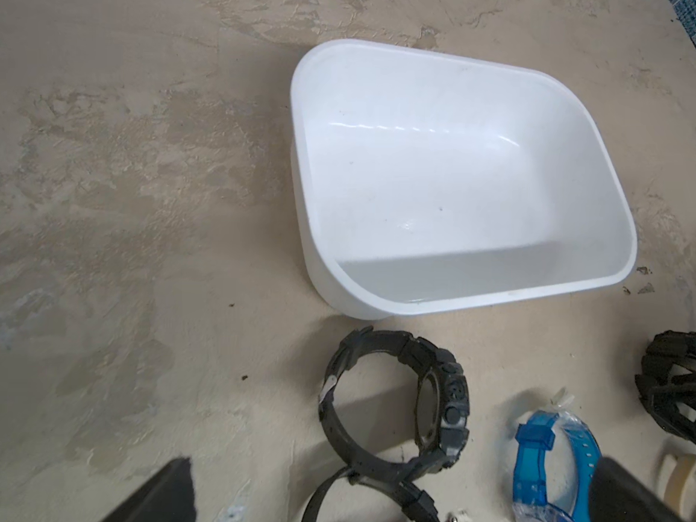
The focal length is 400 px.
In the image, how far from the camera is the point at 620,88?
44.6 centimetres

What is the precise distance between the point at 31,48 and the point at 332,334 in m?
0.24

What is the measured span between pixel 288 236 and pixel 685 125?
21.03 inches

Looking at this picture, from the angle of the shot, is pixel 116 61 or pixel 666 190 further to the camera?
pixel 666 190

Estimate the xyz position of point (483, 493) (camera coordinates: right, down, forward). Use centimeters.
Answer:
(8.5, 13.4, 24.6)

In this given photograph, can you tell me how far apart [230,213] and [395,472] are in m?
0.17

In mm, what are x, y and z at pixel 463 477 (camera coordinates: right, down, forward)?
(72, 124, 246)

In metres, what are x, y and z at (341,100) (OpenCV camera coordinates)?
(-0.003, -0.103, 0.276)

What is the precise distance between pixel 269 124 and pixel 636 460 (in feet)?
1.15

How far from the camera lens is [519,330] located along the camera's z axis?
0.29 meters

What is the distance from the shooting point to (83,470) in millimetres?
199

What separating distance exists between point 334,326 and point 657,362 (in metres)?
0.26

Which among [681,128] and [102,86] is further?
[681,128]

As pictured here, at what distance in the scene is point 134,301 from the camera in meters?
0.23

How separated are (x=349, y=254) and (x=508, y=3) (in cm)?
36.2

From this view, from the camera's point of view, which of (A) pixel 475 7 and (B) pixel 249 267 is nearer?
(B) pixel 249 267

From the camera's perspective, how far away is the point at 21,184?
230mm

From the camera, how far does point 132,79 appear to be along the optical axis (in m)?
0.27

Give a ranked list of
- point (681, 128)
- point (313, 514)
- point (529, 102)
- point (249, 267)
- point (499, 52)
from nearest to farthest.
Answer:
point (313, 514) < point (249, 267) < point (529, 102) < point (499, 52) < point (681, 128)

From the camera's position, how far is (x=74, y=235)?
0.752ft

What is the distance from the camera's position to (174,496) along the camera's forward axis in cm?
8.7

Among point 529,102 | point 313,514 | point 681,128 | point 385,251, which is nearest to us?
point 313,514

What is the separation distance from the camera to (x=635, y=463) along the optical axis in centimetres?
28.2
